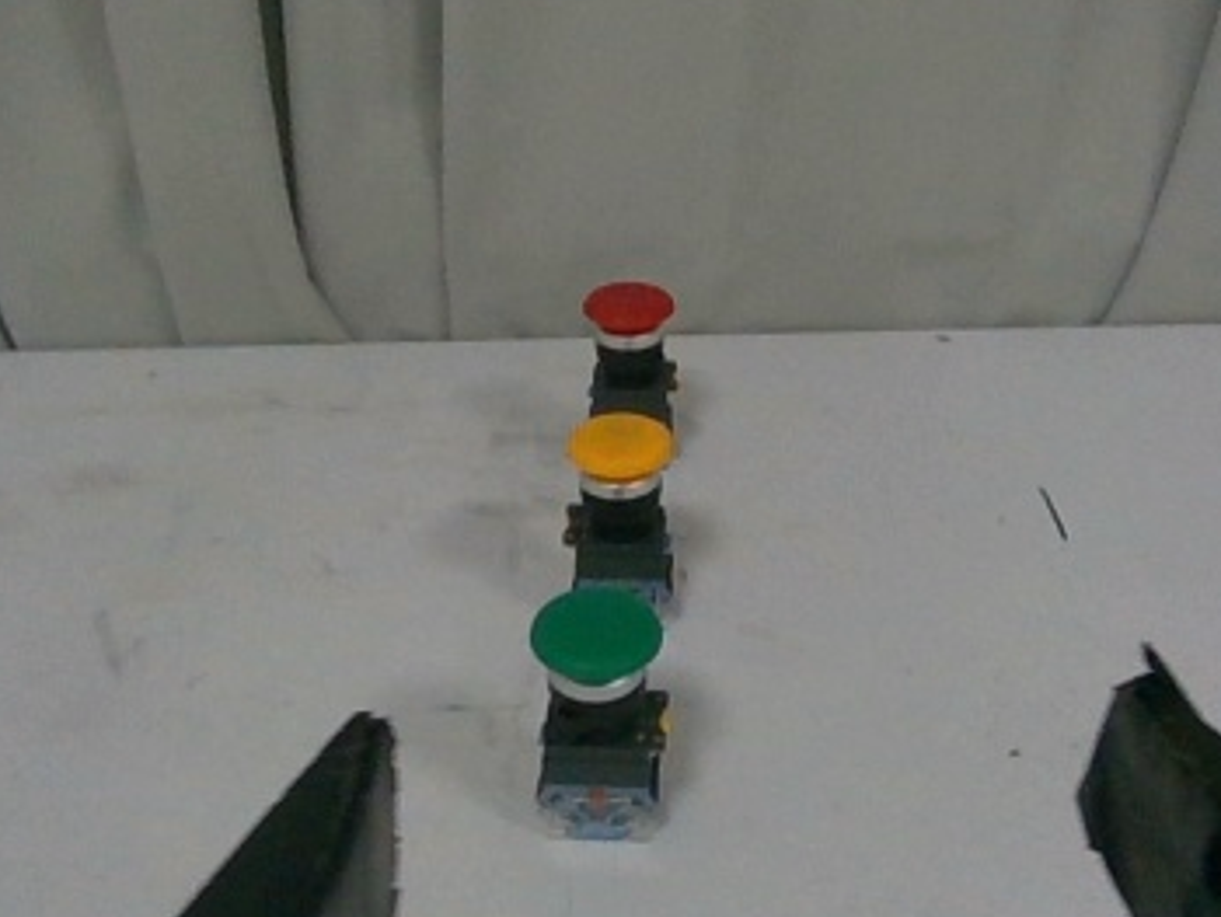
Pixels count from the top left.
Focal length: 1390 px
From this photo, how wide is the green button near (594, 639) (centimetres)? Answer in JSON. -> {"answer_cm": 3.7}
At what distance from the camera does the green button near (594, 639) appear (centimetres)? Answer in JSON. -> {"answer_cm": 39.5}
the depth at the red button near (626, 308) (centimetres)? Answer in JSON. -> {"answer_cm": 57.8}
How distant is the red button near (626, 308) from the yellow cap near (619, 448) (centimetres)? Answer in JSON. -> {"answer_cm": 11.2}
